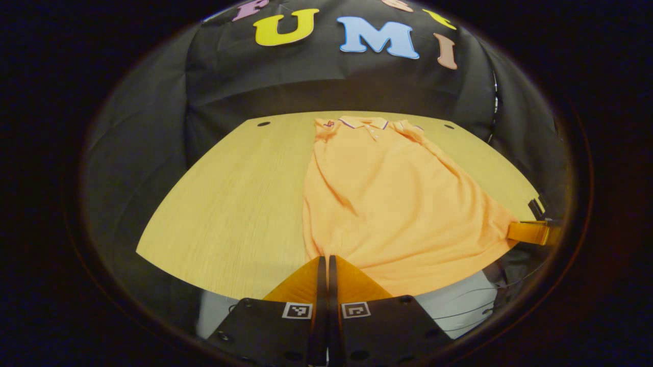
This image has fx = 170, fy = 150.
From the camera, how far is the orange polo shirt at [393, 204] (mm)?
236 mm
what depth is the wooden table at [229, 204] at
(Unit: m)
0.250 m
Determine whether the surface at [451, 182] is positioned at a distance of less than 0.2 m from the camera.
No
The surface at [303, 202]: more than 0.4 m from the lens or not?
No
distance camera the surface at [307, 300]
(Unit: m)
0.073 m
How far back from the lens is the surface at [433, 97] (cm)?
59.0 cm
